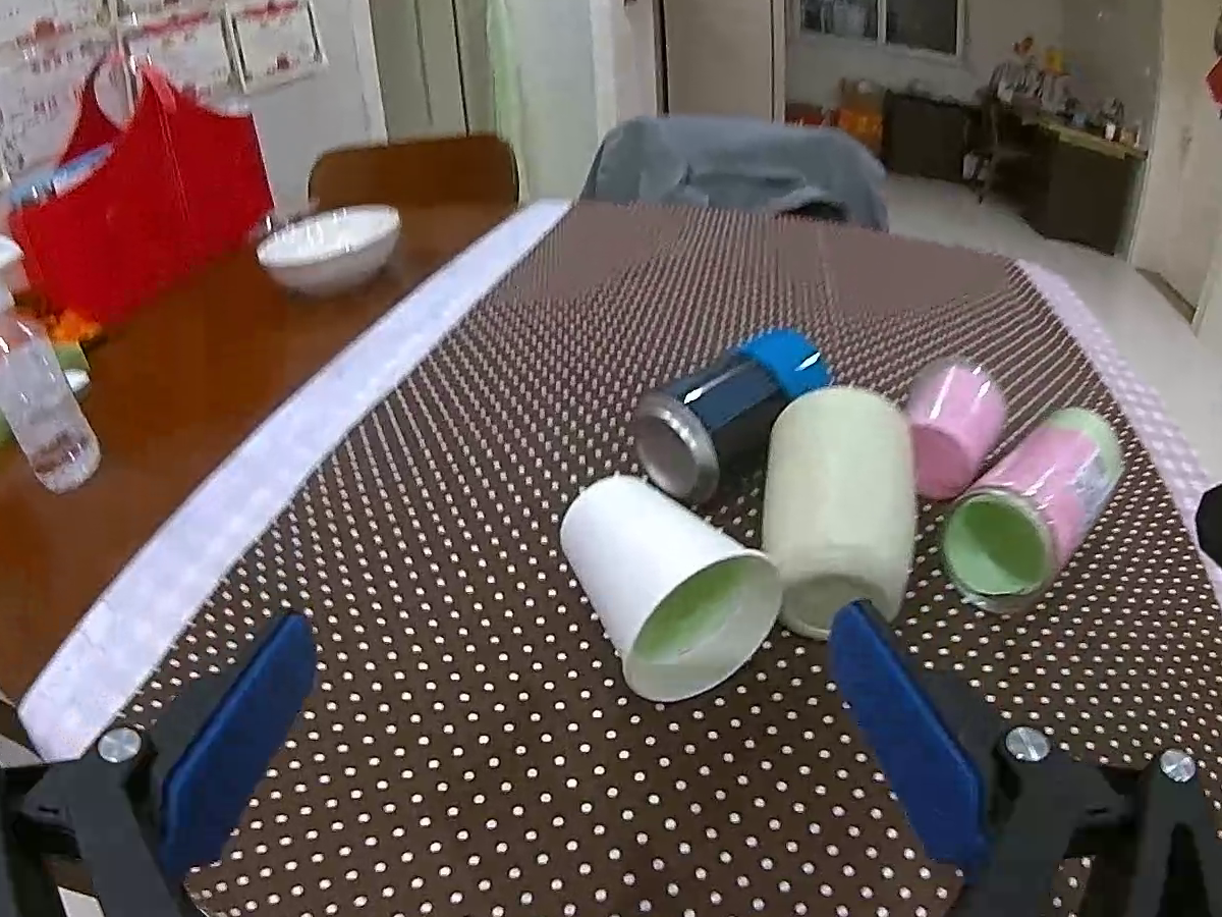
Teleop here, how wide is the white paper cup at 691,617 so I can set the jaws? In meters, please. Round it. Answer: 0.06 m
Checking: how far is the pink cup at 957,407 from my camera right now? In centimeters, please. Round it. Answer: 31 cm
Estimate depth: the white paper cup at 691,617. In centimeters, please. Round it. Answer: 25 cm
